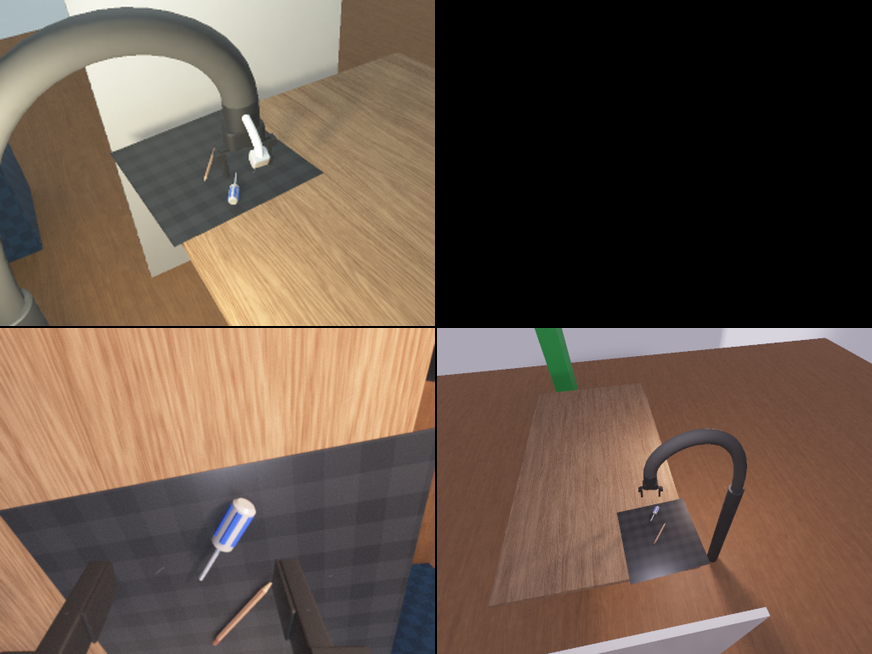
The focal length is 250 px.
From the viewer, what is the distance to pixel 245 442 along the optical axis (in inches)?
7.58

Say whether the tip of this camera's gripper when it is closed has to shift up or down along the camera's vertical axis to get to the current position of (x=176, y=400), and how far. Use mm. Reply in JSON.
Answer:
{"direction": "up", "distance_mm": 107}

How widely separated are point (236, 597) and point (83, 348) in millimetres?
268

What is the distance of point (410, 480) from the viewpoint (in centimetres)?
20.7

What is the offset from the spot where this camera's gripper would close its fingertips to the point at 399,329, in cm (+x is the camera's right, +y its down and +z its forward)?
(12.6, -14.4, 3.0)

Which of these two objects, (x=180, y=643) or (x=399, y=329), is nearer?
(x=399, y=329)

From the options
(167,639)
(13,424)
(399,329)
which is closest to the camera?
(399,329)

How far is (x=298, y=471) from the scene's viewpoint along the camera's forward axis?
0.204m

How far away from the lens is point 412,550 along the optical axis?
0.804 feet

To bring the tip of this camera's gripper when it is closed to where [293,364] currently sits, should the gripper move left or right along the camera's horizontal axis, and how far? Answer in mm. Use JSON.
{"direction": "right", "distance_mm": 63}

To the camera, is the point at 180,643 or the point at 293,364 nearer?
the point at 293,364

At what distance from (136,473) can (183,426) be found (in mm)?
57

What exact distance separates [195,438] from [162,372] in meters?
0.051

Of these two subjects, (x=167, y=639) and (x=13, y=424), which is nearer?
(x=13, y=424)

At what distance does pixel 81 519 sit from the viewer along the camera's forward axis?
0.229m

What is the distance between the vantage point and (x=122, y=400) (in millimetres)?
178

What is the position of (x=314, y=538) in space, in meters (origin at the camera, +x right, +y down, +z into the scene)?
(0.094, 0.045, 0.238)

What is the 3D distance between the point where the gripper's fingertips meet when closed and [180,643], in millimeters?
258

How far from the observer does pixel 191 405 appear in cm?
17.9

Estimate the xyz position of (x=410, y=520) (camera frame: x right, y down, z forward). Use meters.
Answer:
(0.177, 0.027, 0.227)

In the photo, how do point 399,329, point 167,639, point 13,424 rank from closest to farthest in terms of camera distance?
point 399,329
point 13,424
point 167,639

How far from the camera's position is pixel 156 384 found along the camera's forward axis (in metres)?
0.173

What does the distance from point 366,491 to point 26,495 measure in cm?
29.5

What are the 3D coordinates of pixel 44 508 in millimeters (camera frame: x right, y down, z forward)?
(-156, 16, 223)

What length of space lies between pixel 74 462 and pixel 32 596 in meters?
0.191

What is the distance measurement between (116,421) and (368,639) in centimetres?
38.9

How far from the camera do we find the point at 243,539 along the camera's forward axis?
239 millimetres
